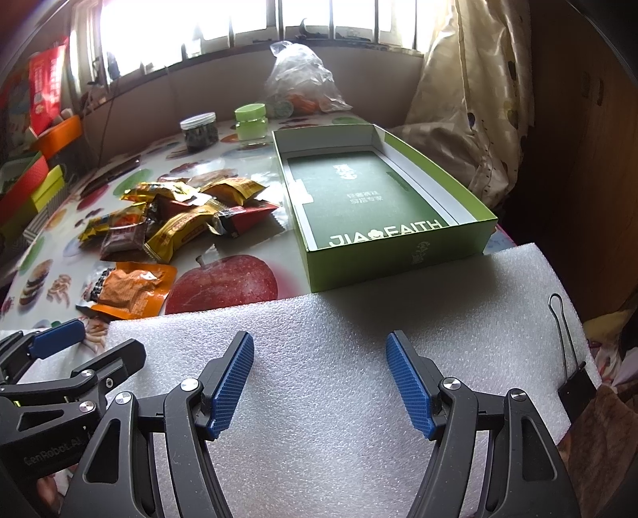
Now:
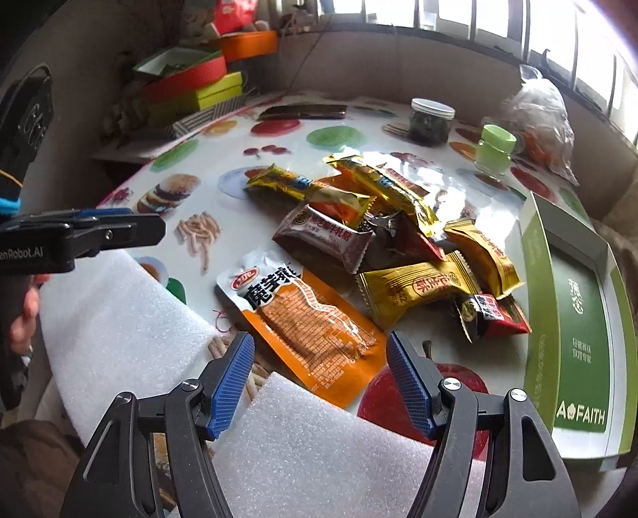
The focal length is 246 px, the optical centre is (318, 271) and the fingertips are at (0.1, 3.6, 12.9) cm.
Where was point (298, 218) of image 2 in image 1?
[107, 238]
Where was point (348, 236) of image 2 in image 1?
[133, 229]
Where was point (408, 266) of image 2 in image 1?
[168, 221]
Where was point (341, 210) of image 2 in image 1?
[128, 218]
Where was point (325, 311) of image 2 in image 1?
[129, 275]
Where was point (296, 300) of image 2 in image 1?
[113, 280]
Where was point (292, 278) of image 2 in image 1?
[110, 271]
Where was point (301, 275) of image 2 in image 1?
[115, 267]
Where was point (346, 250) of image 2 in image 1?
[134, 237]
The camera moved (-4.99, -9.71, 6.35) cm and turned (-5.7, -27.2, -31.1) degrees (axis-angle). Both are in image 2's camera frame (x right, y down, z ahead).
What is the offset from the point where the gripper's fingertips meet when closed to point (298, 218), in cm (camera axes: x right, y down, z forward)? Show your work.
In image 1: (107, 238)
Lens distortion: too large to triangulate
Estimated depth ≈ 18.1 cm
Right of the camera = (x - centre x) * depth / focal length = (298 - 318) * 18.1 / 246 = -1.5 cm
Down from the camera = (y - centre y) * depth / focal length = (218 - 271) * 18.1 / 246 = -3.9 cm
From the fingertips = (right, down, depth) - fingertips = (-1.5, -3.9, 18.1) - (0.1, 3.6, 12.9) = (-1.6, -7.5, 5.2) cm
Between the fingers? no
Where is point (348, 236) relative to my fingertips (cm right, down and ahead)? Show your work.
In image 1: (133, 229)
Lens distortion: too large to triangulate
Estimated depth ≈ 16.3 cm
Right of the camera = (x - centre x) * depth / focal length = (348 - 318) * 16.3 / 246 = 2.0 cm
Down from the camera = (y - centre y) * depth / focal length = (236 - 271) * 16.3 / 246 = -2.3 cm
From the fingertips = (right, down, depth) - fingertips = (2.0, -2.3, 16.3) - (0.1, 3.6, 12.9) = (1.9, -5.9, 3.4) cm
Between the fingers? no
